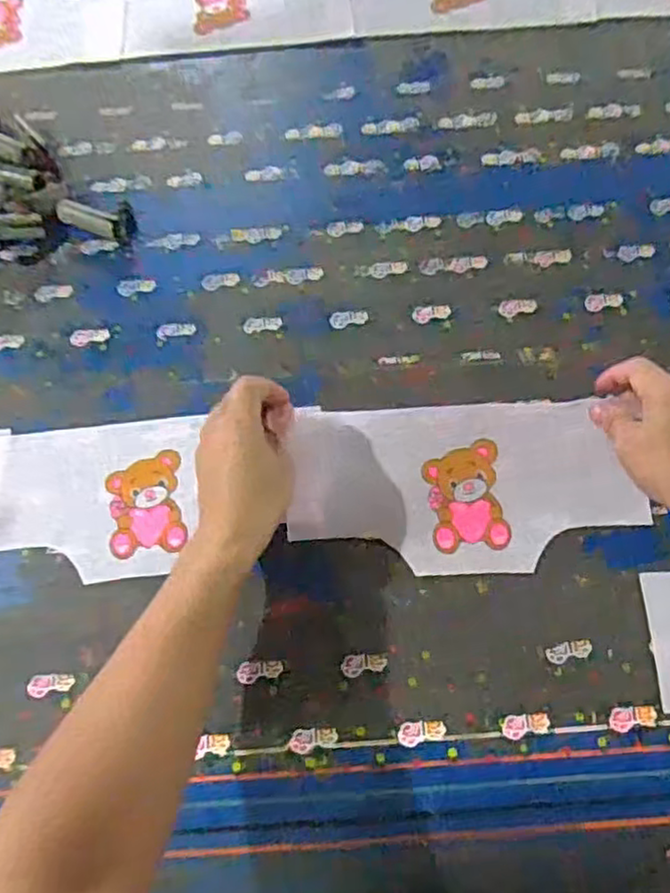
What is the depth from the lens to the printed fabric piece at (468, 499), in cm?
53.6
